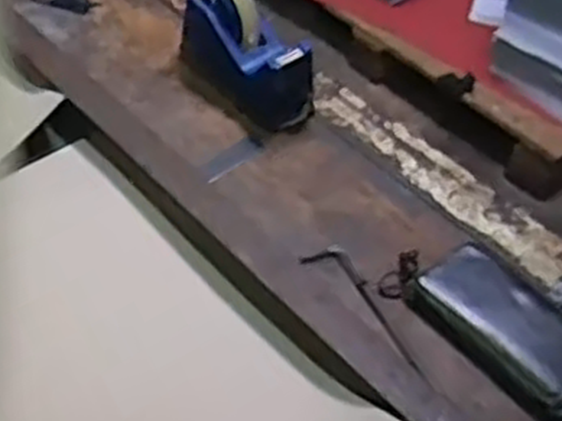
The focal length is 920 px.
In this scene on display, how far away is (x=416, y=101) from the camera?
87.98 inches

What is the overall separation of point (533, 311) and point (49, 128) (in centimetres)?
47.1

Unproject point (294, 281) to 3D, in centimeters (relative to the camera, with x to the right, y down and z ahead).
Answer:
(1.0, 5.6, 74.9)

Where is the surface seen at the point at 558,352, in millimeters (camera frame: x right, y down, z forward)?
(213, 108, 743)

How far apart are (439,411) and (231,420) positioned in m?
0.17

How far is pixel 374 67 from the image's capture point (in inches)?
88.45

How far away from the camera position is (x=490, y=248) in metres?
0.83

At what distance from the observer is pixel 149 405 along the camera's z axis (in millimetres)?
763

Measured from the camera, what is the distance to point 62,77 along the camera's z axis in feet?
2.93

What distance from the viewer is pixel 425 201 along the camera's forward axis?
2.874 feet

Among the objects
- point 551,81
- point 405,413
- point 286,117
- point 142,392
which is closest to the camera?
point 405,413

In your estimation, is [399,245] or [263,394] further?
[399,245]

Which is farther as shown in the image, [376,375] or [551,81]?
[551,81]

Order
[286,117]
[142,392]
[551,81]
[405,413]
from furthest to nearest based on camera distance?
1. [551,81]
2. [286,117]
3. [142,392]
4. [405,413]

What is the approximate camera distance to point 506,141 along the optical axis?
2.10 m

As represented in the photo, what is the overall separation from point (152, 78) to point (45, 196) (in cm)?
22.0

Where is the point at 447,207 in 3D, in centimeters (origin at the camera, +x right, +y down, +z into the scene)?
(15.4, -0.3, 87.4)

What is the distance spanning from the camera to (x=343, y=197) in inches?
33.92

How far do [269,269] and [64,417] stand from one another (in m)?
0.21

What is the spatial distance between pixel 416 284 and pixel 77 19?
1.648ft

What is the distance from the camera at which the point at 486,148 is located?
218.2cm

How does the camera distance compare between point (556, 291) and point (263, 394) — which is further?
point (556, 291)

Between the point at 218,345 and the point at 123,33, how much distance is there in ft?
1.43
